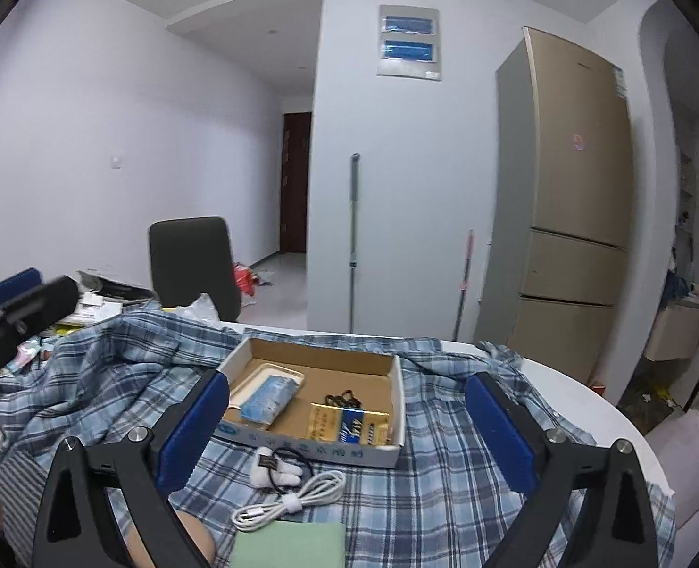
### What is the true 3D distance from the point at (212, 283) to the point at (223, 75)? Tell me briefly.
The estimated distance from the point at (223, 75) to the point at (212, 283) is 241.2 cm.

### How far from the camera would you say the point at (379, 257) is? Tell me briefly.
The range from the camera to the point at (379, 257) is 147.4 cm.

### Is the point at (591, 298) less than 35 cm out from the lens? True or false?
False

